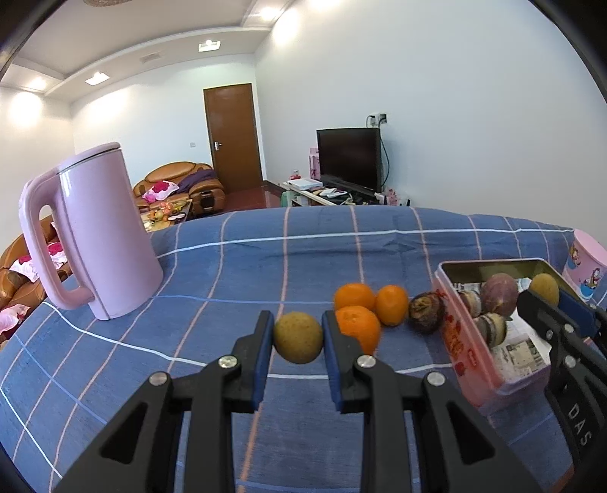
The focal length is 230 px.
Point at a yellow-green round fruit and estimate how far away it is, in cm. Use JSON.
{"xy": [298, 339], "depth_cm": 10.3}
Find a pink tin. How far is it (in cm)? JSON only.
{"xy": [461, 349], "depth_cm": 14.2}
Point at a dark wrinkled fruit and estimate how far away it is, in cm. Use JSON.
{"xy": [427, 313], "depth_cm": 18.0}
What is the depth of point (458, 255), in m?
0.252
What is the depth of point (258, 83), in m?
3.226
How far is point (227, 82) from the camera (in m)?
3.114
